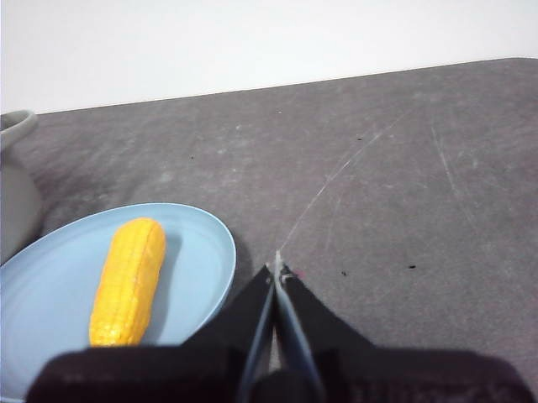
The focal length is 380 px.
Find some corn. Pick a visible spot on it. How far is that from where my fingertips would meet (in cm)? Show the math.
Where the fingertips would meet: pixel (275, 273), depth ≈ 13.4 cm
Corn: pixel (129, 274), depth ≈ 26.7 cm
Ahead = object depth − fingertip depth = 26.7 − 13.4 = 13.3 cm
Right of the fingertips ≈ -10.2 cm
Down from the fingertips ≈ 2.7 cm
Total distance = √(ahead² + right² + down²) = √(13.3² + (-10.2)² + 2.7²) = 17.0 cm
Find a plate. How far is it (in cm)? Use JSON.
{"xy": [49, 280], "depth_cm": 32.3}
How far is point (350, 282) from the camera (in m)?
0.291
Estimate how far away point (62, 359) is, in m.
0.054
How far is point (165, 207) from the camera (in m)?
0.371
